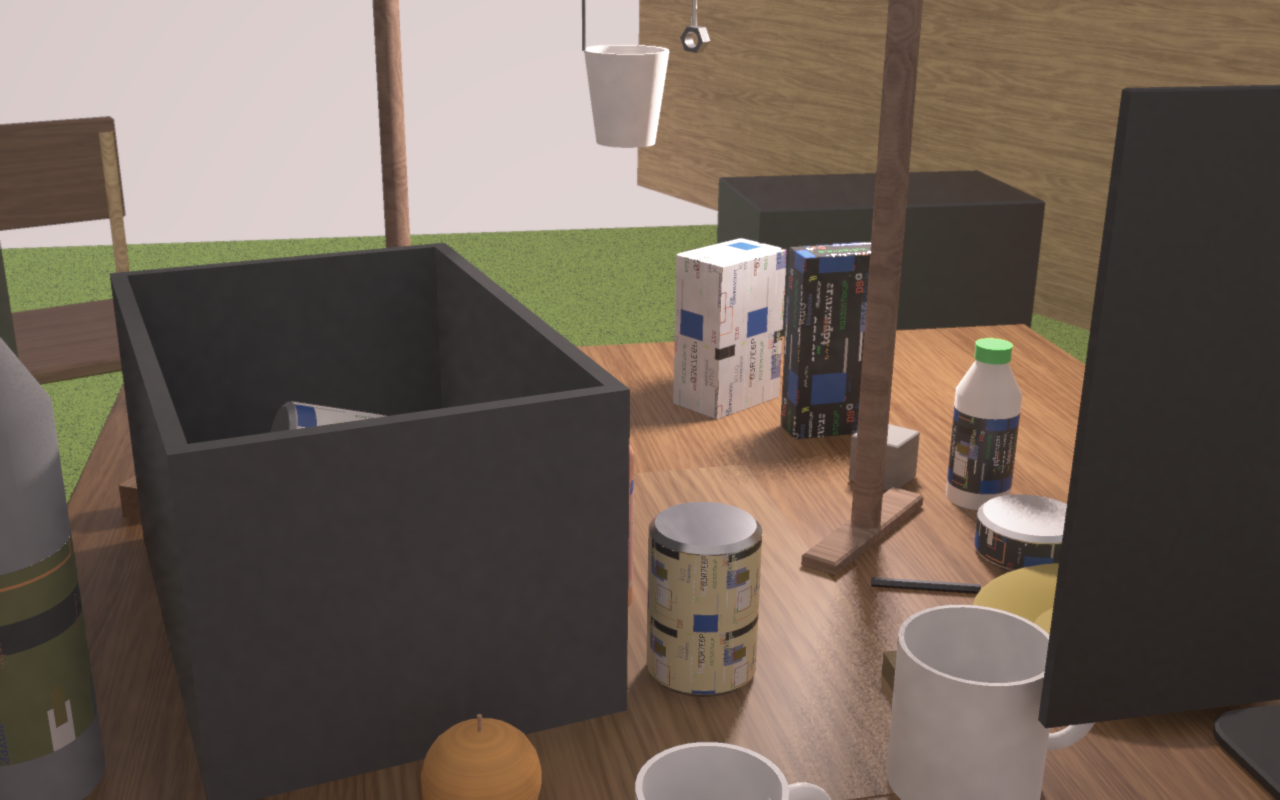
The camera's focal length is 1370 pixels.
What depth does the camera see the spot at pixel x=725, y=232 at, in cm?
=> 273.6
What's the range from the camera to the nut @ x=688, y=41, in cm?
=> 108.6
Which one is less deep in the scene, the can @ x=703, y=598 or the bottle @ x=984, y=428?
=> can
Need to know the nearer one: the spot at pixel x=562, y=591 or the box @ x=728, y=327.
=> spot at pixel x=562, y=591
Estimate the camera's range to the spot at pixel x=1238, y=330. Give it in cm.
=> 67.2
